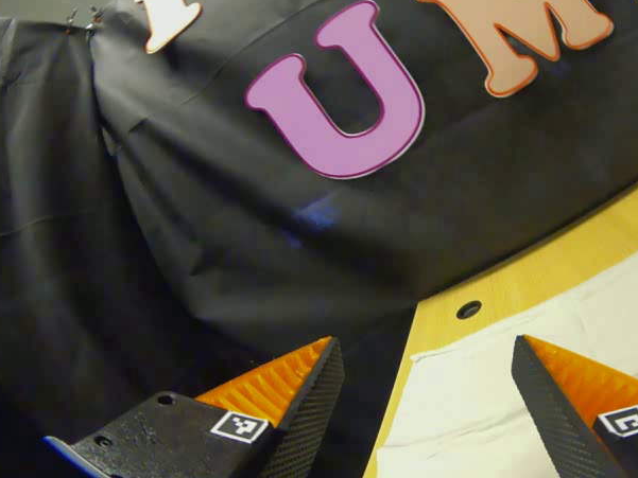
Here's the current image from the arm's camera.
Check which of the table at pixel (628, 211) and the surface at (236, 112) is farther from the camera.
the surface at (236, 112)
